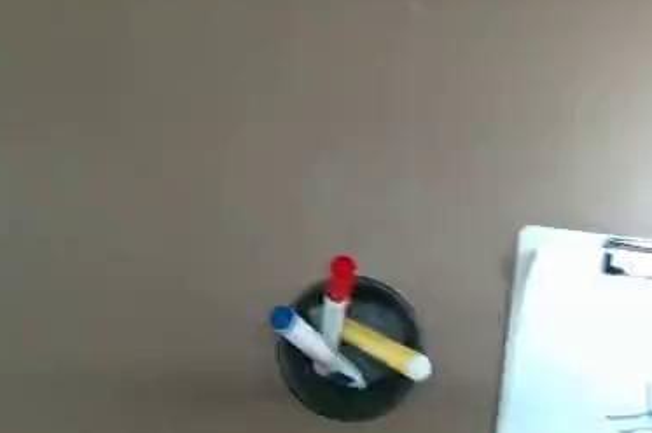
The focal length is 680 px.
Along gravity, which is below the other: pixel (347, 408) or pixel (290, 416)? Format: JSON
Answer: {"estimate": "pixel (290, 416)"}
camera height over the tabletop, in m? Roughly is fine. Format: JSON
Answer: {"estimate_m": 0.51}
